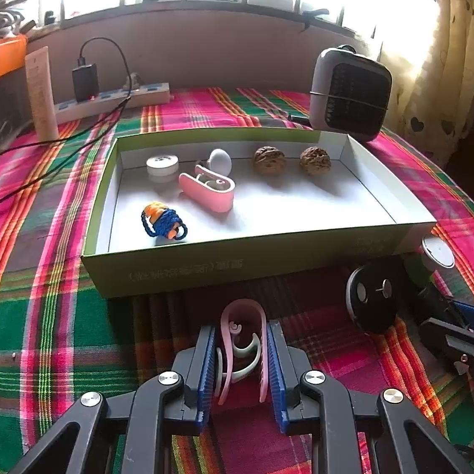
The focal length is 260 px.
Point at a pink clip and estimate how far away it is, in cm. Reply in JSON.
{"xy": [210, 189], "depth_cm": 17.6}
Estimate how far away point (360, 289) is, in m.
0.129
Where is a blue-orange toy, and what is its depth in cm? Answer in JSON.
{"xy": [161, 220], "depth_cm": 15.3}
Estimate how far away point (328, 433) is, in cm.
5.4
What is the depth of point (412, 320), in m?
0.143
